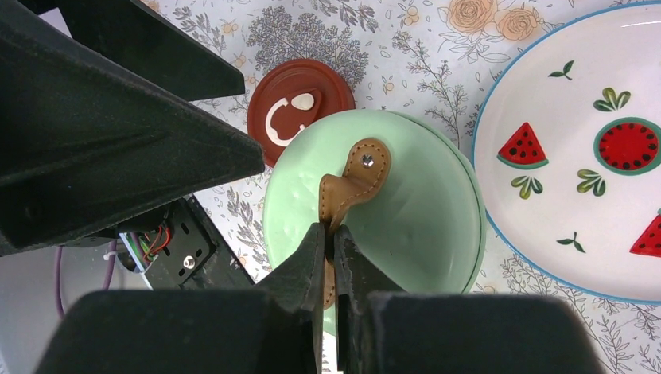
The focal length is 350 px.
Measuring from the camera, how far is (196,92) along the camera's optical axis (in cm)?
19.5

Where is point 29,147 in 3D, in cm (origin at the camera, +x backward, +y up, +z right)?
(-9.9, 1.1, -8.7)

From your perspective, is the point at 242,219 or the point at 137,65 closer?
the point at 137,65

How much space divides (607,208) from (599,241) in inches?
0.95

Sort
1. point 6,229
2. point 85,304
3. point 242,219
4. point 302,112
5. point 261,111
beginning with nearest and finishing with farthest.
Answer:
point 85,304 → point 6,229 → point 302,112 → point 261,111 → point 242,219

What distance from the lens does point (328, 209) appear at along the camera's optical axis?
0.134 meters

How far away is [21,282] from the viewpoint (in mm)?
539

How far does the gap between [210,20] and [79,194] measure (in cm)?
37.1

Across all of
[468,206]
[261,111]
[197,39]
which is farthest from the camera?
[197,39]

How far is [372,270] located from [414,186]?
2.07 inches

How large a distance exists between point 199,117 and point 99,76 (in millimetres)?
28

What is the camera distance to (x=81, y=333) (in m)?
0.031

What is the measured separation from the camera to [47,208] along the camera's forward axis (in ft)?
0.353

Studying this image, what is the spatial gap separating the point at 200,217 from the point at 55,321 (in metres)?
0.315

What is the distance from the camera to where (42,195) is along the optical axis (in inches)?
4.17

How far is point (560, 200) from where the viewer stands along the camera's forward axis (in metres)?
0.256

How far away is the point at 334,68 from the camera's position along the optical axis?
13.59 inches

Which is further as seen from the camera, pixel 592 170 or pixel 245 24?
pixel 245 24

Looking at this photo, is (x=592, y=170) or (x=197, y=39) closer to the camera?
(x=592, y=170)

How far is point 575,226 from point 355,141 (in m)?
0.206

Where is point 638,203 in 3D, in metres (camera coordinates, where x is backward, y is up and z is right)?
(-0.238, -0.011, 0.216)

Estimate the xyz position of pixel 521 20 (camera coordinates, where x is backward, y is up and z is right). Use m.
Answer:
(-0.280, 0.137, 0.157)

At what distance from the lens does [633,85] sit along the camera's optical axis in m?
0.243
